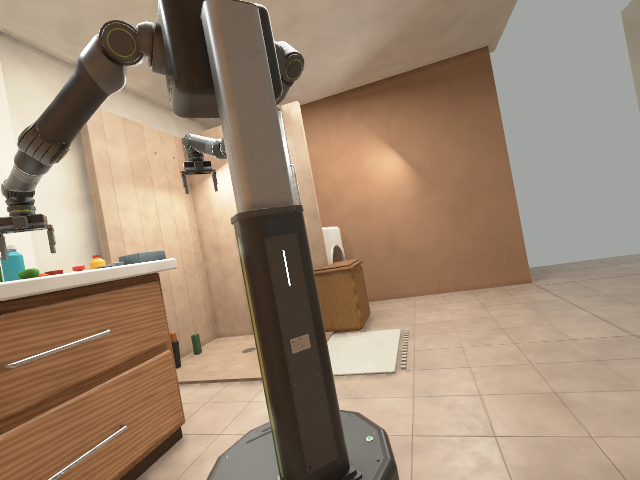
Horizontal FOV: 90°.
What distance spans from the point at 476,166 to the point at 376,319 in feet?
6.508

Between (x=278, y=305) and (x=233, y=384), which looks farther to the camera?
(x=233, y=384)

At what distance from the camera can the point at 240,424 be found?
5.235 feet

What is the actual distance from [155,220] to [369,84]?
9.120 feet

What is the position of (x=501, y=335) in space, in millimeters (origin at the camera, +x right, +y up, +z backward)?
(1202, -632, -2122)

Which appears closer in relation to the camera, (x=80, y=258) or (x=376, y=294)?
(x=80, y=258)

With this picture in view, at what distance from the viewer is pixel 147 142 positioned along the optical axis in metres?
2.897

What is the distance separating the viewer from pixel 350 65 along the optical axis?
10.793 ft

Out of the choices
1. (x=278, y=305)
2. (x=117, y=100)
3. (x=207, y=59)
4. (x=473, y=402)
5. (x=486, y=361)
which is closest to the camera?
(x=278, y=305)

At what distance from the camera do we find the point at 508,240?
3.418 meters

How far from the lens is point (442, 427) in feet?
4.239

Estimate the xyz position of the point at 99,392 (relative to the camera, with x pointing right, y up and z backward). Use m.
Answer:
(-0.824, -0.570, -1.197)

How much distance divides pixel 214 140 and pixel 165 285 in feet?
6.475

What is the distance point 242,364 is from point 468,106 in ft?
11.162

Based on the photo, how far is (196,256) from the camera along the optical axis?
3.259 metres

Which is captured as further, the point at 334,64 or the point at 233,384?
the point at 334,64

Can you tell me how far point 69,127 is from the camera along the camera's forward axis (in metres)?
0.856

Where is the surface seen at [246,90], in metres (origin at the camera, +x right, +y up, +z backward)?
(-0.169, 0.343, -0.736)

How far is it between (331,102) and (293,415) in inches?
149.89

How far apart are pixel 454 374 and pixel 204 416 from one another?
1370 millimetres

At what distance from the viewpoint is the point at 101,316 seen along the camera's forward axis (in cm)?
125.5

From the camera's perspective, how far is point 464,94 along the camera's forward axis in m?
3.474

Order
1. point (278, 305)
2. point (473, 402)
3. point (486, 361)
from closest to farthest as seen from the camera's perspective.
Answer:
point (278, 305)
point (473, 402)
point (486, 361)
